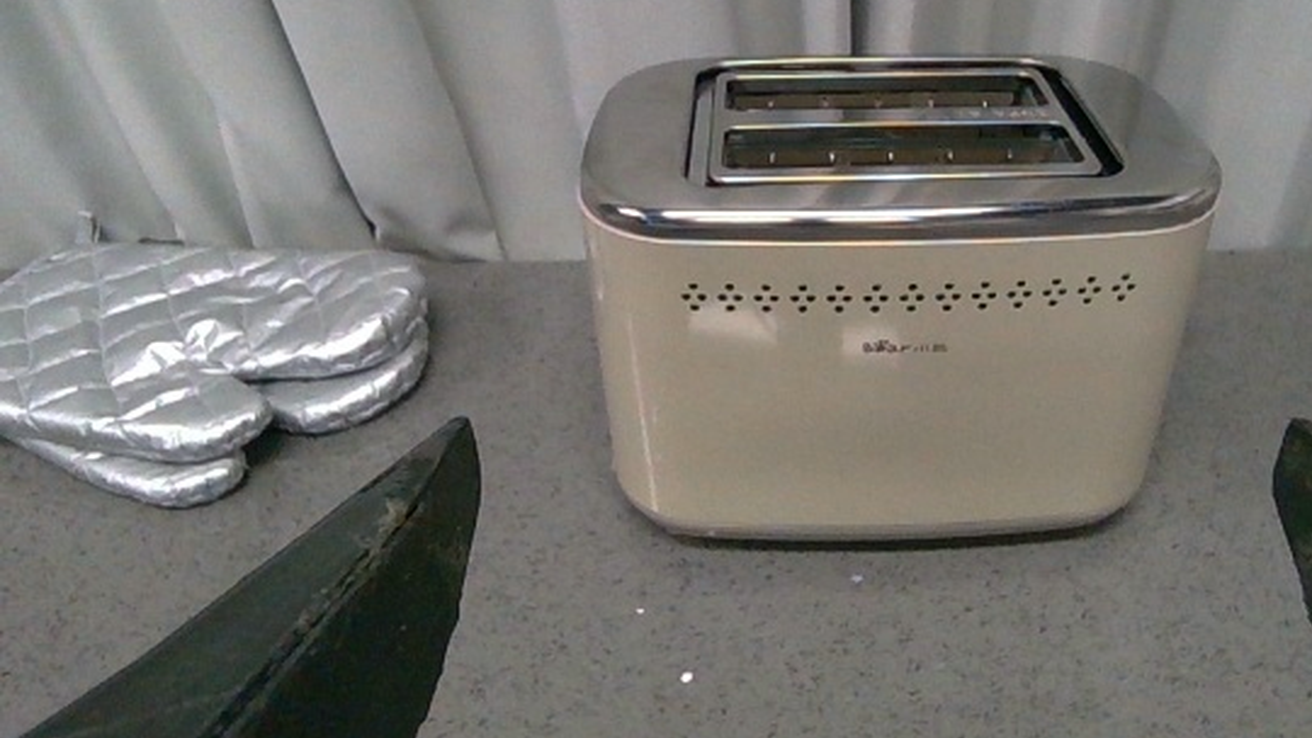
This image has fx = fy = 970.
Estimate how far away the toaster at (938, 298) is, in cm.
37.7
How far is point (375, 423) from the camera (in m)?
0.511
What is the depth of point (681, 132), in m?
0.393
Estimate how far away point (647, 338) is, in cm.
37.3
